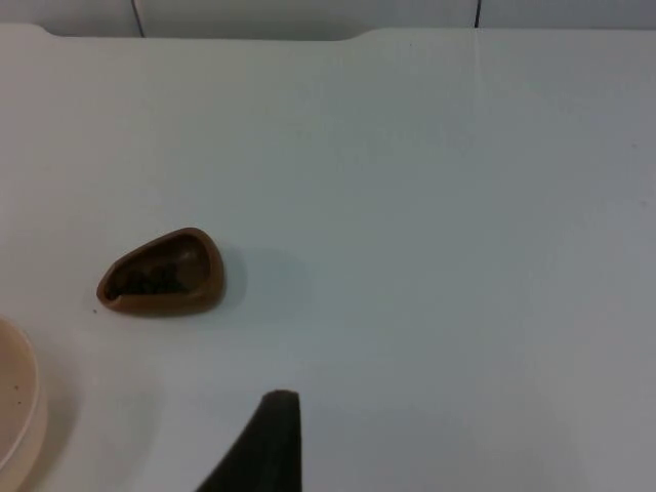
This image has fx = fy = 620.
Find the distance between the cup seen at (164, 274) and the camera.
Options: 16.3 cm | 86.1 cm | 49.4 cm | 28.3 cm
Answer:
49.4 cm
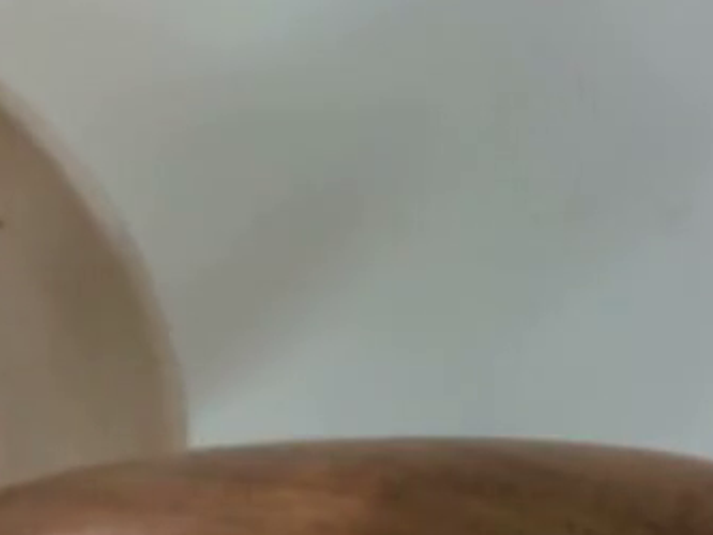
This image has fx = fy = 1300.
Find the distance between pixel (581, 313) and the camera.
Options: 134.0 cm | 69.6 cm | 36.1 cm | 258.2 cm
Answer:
36.1 cm
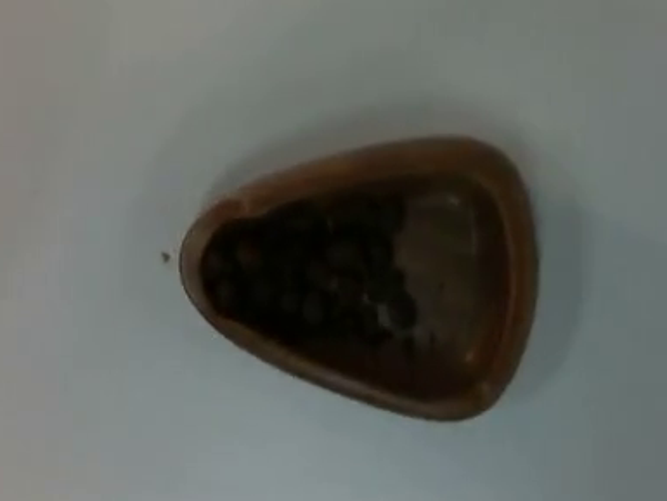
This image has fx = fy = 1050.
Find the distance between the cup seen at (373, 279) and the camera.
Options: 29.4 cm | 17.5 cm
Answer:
29.4 cm
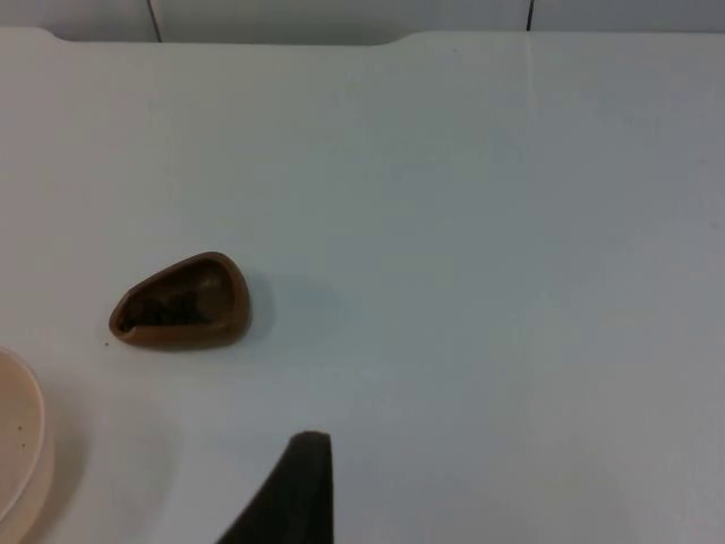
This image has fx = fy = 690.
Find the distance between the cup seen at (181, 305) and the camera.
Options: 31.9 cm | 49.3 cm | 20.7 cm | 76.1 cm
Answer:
49.3 cm
